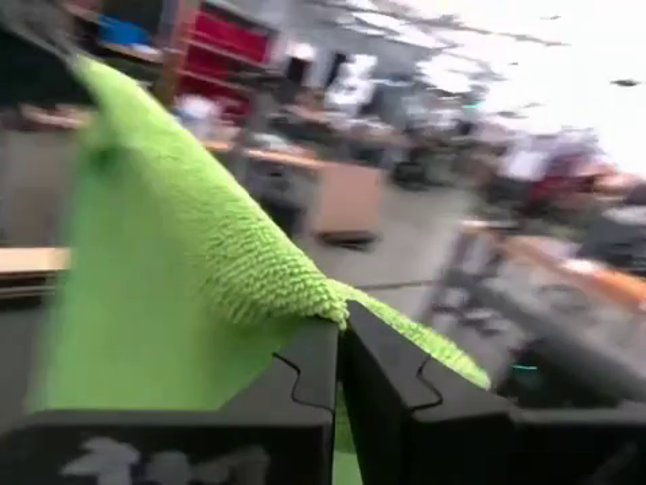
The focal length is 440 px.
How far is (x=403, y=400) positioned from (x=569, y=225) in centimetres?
309.1

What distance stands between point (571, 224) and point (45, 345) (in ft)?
9.599

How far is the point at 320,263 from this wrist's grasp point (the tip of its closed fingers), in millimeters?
3406

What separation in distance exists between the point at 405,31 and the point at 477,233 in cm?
254.4

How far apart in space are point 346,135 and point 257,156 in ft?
6.083

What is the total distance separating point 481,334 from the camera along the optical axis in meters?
2.859

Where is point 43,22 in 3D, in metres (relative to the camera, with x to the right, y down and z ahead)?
(-0.160, -0.126, 0.237)

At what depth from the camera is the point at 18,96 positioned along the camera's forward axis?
0.730ft

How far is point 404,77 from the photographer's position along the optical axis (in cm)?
432.2

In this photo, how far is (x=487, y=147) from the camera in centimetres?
410.9

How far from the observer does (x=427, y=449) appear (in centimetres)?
5.4

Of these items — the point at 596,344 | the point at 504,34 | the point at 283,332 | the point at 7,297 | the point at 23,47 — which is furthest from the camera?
the point at 504,34

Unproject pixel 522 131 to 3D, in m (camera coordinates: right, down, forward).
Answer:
(1.716, -0.958, 3.858)

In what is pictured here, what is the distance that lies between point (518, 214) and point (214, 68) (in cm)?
349.7

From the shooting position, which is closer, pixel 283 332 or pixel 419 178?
pixel 283 332

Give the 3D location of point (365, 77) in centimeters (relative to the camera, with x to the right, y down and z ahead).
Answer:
(41.5, -164.4, 436.9)

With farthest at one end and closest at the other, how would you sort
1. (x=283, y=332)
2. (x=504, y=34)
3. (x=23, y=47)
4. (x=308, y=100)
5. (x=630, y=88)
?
(x=308, y=100) → (x=504, y=34) → (x=630, y=88) → (x=23, y=47) → (x=283, y=332)

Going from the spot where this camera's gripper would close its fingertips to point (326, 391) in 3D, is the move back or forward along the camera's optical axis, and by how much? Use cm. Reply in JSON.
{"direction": "back", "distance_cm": 4.7}

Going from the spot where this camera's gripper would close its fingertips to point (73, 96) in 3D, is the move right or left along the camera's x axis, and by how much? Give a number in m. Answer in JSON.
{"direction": "left", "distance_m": 0.138}

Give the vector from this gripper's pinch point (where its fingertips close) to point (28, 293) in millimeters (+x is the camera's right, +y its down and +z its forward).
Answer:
(-460, 59, 530)

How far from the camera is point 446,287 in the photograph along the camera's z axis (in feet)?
9.258

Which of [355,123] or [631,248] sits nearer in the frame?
[631,248]

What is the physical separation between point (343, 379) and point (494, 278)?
9.742 feet

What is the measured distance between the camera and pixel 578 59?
11.557 ft

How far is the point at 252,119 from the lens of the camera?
2.099 m

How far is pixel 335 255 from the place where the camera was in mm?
3773
